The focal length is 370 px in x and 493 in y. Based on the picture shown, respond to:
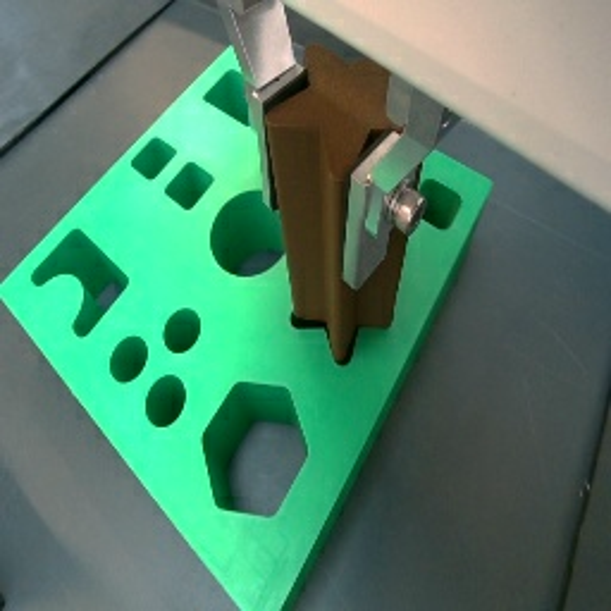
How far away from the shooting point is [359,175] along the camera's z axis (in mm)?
112

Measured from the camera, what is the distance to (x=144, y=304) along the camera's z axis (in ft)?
0.729

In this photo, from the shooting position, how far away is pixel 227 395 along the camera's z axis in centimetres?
19.6

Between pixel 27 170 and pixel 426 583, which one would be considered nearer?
pixel 426 583

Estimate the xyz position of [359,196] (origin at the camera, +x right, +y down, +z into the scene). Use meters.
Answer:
(0.018, -0.025, 0.113)

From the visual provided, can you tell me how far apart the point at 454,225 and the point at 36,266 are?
0.267 m

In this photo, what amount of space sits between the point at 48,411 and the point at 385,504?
229 mm

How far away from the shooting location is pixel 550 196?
11.40 inches

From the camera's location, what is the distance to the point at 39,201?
1.106 ft

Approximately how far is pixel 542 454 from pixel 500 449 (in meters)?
0.024

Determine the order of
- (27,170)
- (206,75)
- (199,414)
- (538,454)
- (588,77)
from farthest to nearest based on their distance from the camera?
(27,170) → (206,75) → (538,454) → (199,414) → (588,77)

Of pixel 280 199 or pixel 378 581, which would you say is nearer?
pixel 280 199

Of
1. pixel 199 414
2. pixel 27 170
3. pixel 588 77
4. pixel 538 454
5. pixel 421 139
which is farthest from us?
pixel 27 170

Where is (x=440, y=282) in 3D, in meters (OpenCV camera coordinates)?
(0.081, -0.010, 0.211)

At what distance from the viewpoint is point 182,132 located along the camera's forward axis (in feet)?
0.920

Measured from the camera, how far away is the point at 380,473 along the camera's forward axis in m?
0.220

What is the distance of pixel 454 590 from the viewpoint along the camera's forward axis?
0.194 meters

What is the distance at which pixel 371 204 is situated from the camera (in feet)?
0.368

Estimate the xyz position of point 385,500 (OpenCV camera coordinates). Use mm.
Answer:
(50, 85, 214)

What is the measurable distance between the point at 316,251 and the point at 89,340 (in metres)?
0.145

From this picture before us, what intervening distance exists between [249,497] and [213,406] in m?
0.055

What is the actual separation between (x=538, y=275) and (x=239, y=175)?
21.7cm
